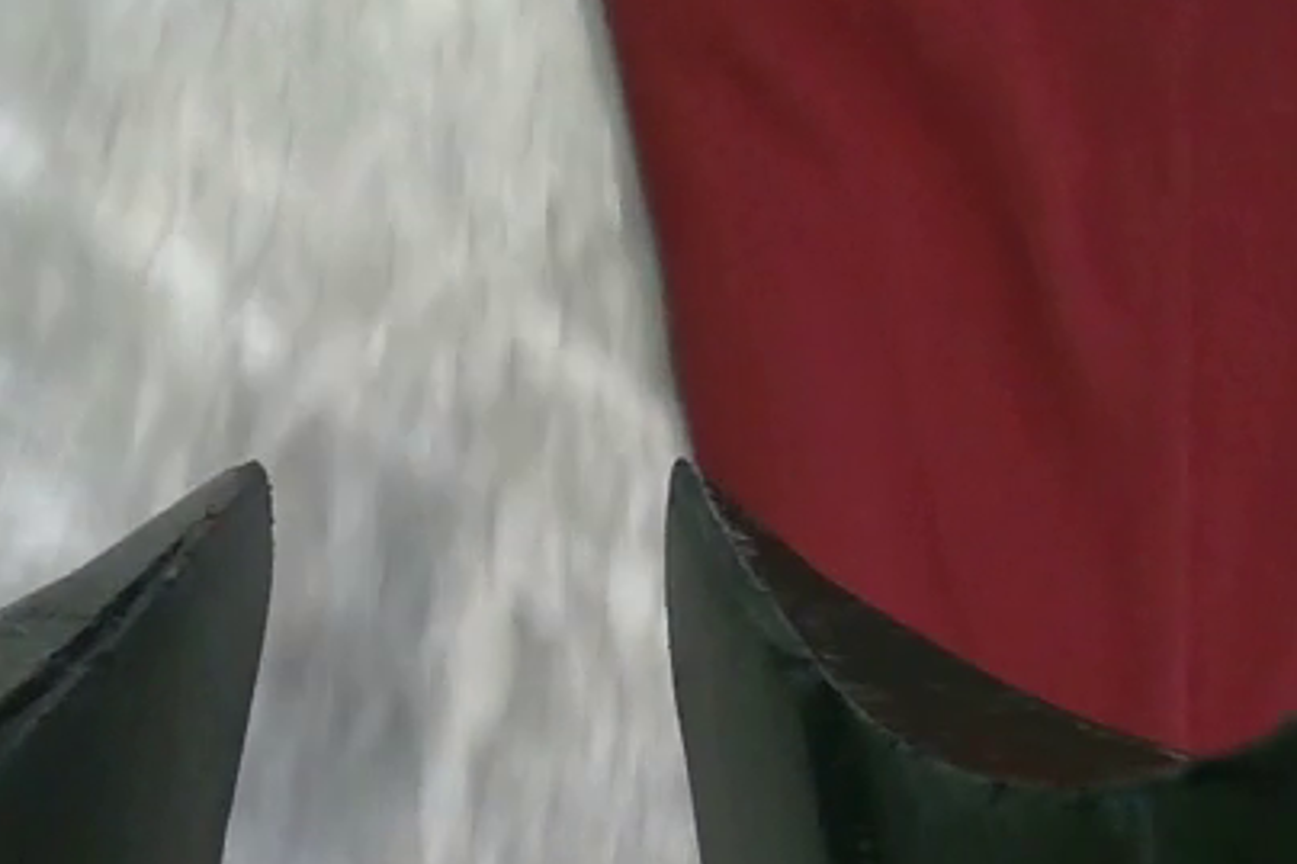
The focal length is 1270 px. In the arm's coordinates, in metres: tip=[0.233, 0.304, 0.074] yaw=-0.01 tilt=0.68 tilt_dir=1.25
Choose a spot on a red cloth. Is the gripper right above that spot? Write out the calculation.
Red cloth: at (1077, 139)
Where the gripper would land: (388, 372)
Gap right in the image ≈ 0.119 m
Gap up in the image ≈ 0.036 m
Image right, in the arm's axes = (cos(yaw), sin(yaw)) = (cos(-0.01), sin(-0.01)) = (1.000, -0.010)
Image up, in the arm's axes = (-sin(yaw), cos(yaw)) = (0.010, 1.000)
Move = gap right * image right + gap up * image up = 0.119 * (1.000, -0.010) + 0.036 * (0.010, 1.000) = (0.119, 0.035) m
New position = tip + move = (0.233, 0.304) + (0.119, 0.035) = (0.352, 0.339) m
Length of the move = sqrt(0.119^2 + 0.035^2) = 0.124 m
Lined up (within 0.02 m)? 0.124 >= 0.02, so no
